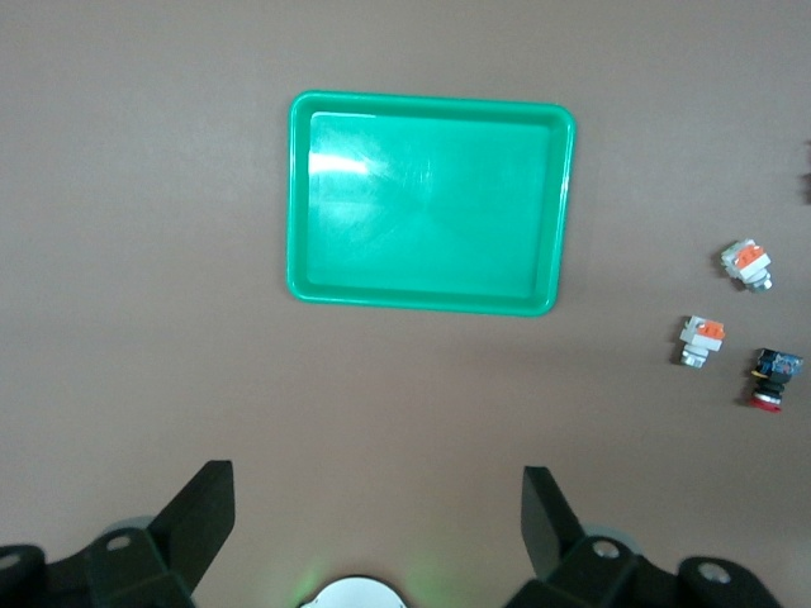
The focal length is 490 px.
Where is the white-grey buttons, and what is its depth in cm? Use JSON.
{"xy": [701, 338], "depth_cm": 61.6}
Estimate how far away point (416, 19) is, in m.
0.574
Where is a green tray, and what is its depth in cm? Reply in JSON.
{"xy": [431, 203], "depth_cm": 61.5}
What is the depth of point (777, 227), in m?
0.615
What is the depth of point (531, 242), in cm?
62.2
